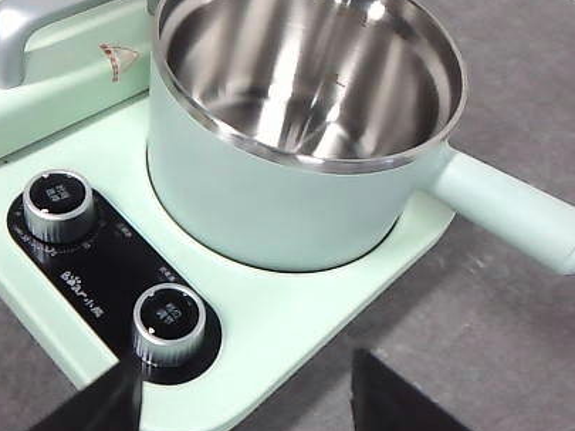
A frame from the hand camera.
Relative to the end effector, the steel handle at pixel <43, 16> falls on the left.
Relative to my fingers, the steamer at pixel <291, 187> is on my right.
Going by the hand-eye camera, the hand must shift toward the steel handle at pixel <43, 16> up.
